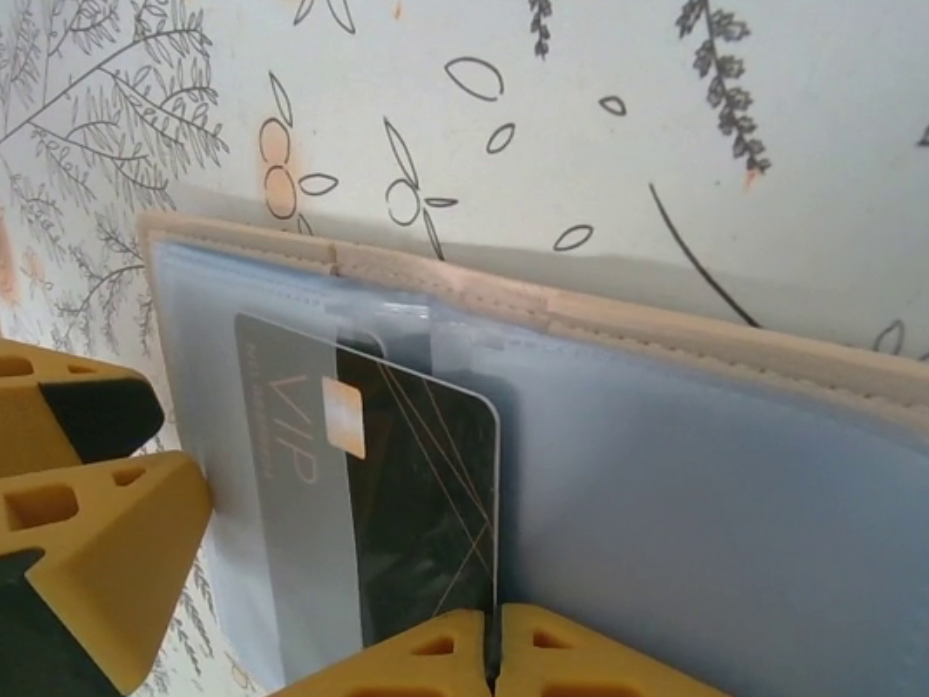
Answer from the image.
what's the side-to-side gap from the fingers to the card holder at pixel [795, 534]
Tell me briefly.
Probably 0.029 m to the right.
How far ahead, along the approach direction, is the dark VIP card from the gripper fingers? Answer in a sentence.
That'd be 0.021 m.
left or right of the gripper, the dark VIP card? Answer in a sentence.
Pretty sure it's left.
